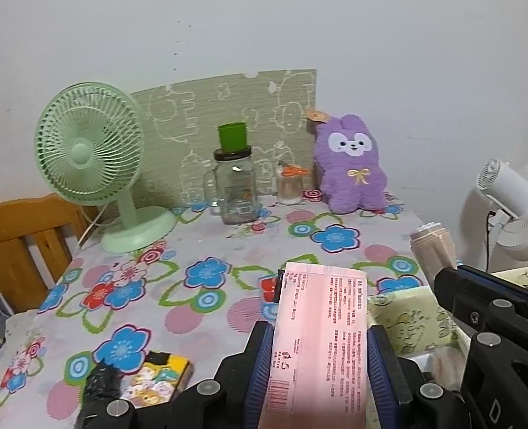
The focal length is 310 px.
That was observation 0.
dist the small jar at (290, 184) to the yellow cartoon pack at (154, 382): 18.5 in
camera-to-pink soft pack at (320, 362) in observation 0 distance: 4.1 in
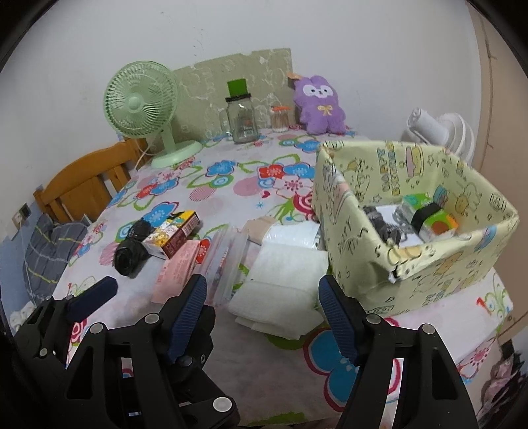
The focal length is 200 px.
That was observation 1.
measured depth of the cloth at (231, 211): 11.7 in
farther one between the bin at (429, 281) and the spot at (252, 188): The spot at (252, 188)
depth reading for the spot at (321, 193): 7.6 in
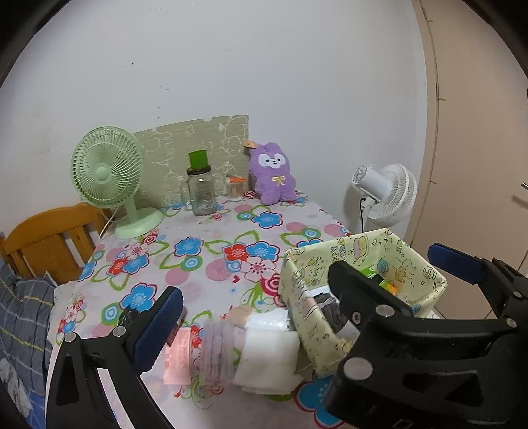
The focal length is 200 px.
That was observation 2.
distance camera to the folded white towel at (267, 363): 8.1 in
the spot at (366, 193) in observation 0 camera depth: 22.7 in
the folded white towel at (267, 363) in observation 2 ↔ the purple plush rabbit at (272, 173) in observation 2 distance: 20.9 in
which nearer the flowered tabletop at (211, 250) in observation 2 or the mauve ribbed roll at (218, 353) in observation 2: The mauve ribbed roll
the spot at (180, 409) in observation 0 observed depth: 2.6 in
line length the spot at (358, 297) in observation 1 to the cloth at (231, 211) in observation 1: 8.8 in
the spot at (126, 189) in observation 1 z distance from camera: 18.2 in
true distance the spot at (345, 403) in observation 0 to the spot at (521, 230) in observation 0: 29.9 in
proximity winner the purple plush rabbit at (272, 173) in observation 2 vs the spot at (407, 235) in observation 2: The purple plush rabbit at (272, 173) in observation 2
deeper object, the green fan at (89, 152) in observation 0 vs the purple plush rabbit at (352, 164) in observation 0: The purple plush rabbit
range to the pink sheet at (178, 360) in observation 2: 8.4 in
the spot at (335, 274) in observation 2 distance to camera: 3.7 in
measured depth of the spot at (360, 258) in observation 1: 4.0 in
